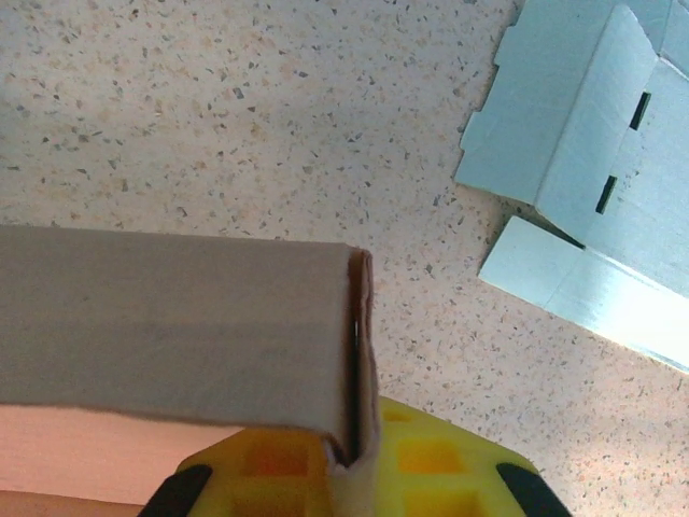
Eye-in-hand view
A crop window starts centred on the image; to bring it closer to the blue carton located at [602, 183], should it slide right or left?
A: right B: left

A

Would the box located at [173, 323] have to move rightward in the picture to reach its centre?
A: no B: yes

B

